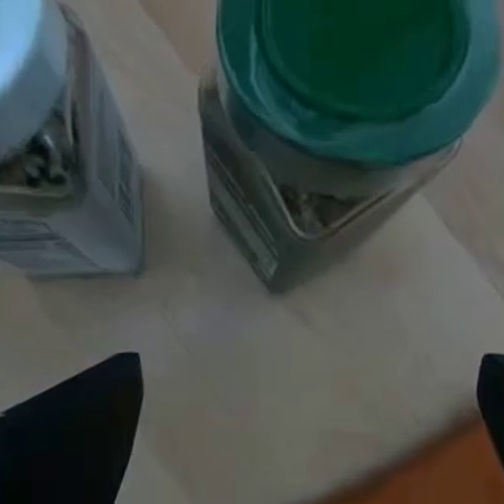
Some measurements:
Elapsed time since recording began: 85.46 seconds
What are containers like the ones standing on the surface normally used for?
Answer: Storing small dry goods
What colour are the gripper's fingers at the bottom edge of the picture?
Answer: The gripper's fingers are black.
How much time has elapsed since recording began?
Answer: 85.46 seconds have elapsed since recording began.
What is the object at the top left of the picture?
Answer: A clear jar with a pale lid
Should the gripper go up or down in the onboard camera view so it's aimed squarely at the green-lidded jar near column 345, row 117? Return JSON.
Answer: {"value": "up"}
